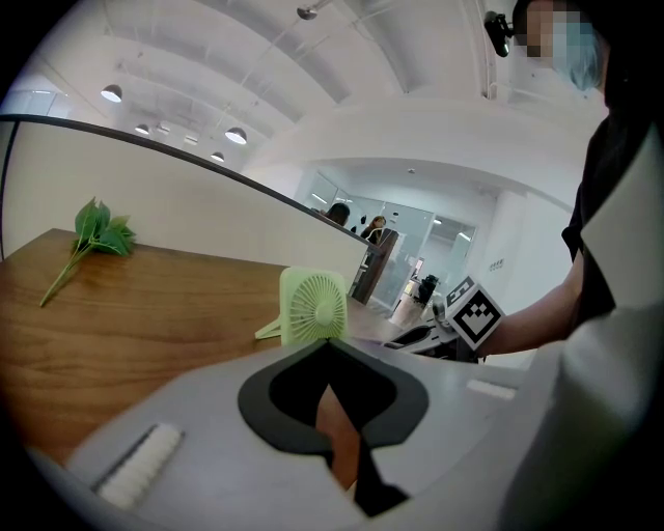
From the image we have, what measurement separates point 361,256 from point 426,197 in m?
3.12

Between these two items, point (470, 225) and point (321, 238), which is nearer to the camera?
point (321, 238)

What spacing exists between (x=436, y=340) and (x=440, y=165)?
6.970ft

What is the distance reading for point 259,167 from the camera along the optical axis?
420.0 cm

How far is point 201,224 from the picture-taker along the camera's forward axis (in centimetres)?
38.7

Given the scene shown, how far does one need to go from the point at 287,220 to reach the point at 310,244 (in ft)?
0.59

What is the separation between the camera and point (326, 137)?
8.420 ft

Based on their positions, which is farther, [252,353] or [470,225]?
[470,225]

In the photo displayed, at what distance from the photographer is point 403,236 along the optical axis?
11.452 ft

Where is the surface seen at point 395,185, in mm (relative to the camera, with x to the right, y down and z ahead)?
(1657, -1937, 3468)

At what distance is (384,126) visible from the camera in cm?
183.3

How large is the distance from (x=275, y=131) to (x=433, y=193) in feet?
15.21

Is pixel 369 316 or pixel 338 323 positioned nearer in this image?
pixel 338 323

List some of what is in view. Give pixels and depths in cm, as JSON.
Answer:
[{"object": "fan", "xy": [313, 303], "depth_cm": 20.4}]

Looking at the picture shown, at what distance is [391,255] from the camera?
11.871 feet

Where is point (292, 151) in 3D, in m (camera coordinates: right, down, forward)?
(-0.876, -2.653, 3.214)

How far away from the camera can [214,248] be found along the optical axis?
1.447 feet

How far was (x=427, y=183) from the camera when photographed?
2.99 m
